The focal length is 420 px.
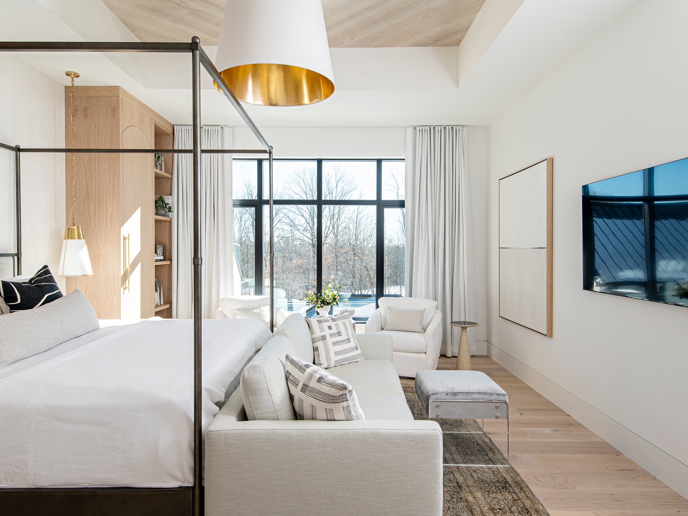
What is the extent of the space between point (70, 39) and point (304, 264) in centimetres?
315

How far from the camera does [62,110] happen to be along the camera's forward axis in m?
3.61

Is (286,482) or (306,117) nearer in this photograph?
(286,482)

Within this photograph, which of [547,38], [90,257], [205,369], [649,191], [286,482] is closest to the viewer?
[286,482]

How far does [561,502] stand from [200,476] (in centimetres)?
170

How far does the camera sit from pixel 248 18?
69.7 inches

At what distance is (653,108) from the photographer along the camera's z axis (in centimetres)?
230

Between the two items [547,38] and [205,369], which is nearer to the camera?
[205,369]

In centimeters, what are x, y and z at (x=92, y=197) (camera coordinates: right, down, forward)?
(-220, -52, 368)

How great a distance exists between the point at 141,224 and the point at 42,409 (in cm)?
285

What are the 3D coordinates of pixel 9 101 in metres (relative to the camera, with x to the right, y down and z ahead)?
(-2.37, -1.11, 2.99)

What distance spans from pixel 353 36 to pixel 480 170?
2184 millimetres

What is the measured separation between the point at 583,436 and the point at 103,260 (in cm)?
400

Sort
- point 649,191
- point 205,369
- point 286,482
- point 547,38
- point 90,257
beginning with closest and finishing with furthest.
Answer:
point 286,482, point 205,369, point 649,191, point 547,38, point 90,257

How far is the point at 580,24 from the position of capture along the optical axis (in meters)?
2.62

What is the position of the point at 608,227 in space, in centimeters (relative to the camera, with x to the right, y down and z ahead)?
(164, -19, 264)

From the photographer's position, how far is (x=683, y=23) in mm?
2094

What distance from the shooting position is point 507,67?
3.26 m

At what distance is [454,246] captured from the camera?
15.9ft

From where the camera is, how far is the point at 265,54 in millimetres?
1734

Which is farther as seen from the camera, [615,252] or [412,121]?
[412,121]

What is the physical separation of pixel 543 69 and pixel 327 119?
2.20 metres

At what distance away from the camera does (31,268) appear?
10.5 feet
